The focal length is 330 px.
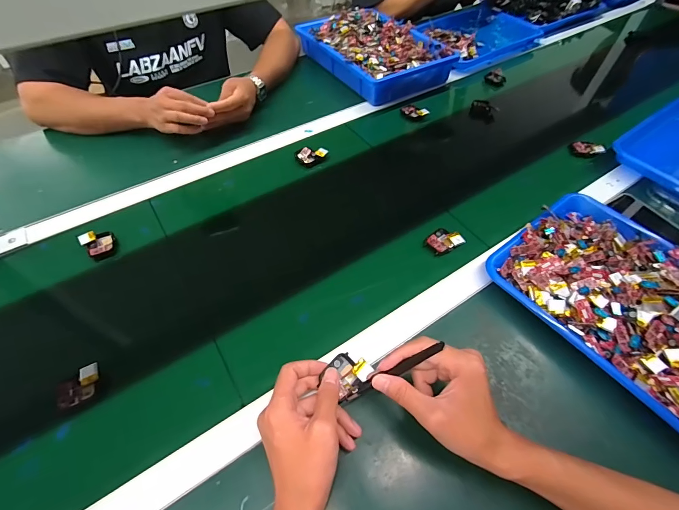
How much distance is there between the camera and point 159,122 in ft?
2.026

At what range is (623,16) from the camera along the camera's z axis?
3.724 ft

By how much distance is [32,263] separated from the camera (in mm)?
529

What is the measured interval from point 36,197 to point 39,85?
220mm

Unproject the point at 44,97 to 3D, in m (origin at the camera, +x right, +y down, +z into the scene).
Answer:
(-0.555, -0.296, 0.624)

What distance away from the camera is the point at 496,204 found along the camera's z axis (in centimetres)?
53.9

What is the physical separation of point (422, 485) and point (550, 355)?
21.7 centimetres

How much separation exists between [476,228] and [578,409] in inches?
10.50

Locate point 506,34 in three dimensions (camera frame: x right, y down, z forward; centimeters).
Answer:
(46.7, -61.4, 92.3)

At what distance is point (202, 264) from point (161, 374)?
1.643ft

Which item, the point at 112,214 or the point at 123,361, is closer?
the point at 112,214

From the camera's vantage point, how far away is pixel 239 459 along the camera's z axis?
34.3 centimetres

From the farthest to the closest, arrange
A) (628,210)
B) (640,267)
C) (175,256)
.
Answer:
(175,256) → (628,210) → (640,267)

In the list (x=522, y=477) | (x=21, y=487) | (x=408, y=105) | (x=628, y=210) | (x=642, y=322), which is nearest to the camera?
(x=522, y=477)

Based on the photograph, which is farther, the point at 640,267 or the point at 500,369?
the point at 640,267

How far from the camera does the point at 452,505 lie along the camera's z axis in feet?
1.060

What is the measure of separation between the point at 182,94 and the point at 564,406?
74.6 cm

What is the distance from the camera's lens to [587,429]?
366mm

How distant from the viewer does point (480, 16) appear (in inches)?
39.56

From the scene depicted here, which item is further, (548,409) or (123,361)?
(123,361)

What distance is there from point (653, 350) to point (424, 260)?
28.1cm

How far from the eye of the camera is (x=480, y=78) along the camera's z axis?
2.616 ft

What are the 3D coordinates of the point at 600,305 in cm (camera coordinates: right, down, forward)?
(33.3, 6.4, 42.1)
